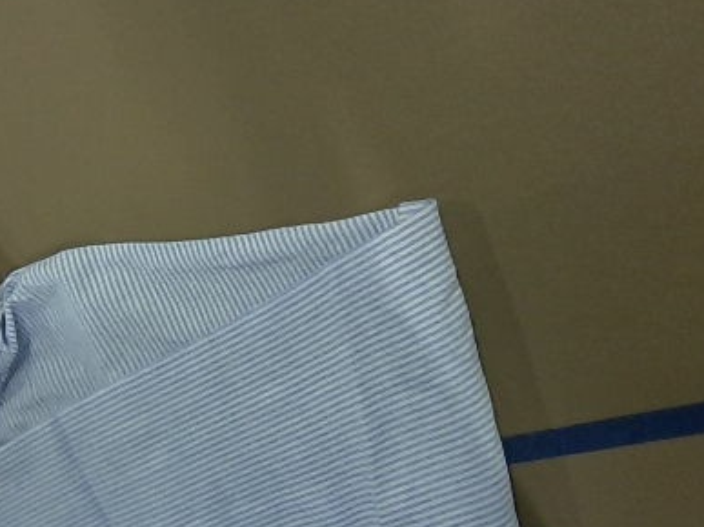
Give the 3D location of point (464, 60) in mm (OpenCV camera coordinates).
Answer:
(35, -64, 267)

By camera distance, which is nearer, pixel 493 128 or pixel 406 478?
pixel 493 128

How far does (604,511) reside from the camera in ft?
0.93

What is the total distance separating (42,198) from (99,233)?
2.9cm

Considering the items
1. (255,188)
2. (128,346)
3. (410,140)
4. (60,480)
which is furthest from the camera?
(60,480)

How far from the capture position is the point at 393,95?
0.28 m

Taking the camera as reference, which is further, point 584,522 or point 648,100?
point 584,522

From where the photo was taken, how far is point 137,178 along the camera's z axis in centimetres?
31.3

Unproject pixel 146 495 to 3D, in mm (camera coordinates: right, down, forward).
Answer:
(-82, 93, 333)

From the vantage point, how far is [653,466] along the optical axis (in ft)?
0.90

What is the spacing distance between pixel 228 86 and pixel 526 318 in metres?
0.13

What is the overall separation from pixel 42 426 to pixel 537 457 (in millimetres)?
201

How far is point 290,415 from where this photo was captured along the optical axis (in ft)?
1.01

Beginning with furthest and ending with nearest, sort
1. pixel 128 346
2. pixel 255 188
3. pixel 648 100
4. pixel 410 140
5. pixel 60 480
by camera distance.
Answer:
pixel 60 480, pixel 128 346, pixel 255 188, pixel 410 140, pixel 648 100

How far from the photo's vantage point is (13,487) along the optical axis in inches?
14.17

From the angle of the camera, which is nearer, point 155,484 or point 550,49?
point 550,49

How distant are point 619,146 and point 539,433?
9.7cm

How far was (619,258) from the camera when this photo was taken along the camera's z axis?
0.27 meters

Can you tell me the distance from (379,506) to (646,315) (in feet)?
0.37

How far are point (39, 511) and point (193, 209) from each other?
6.20 inches

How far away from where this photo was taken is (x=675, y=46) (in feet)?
0.81

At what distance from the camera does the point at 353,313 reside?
0.29 meters

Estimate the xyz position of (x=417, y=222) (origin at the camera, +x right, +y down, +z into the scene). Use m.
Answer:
(0.021, -0.013, 0.274)
